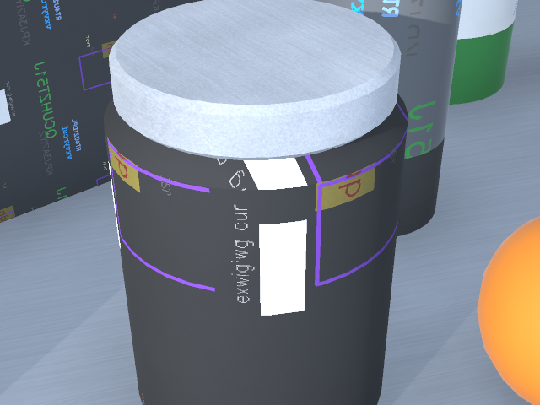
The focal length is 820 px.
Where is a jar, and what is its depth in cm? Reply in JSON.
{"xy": [256, 200], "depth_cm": 19.9}
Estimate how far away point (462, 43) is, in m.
0.453
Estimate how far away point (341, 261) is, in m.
0.217
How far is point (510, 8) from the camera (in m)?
0.459
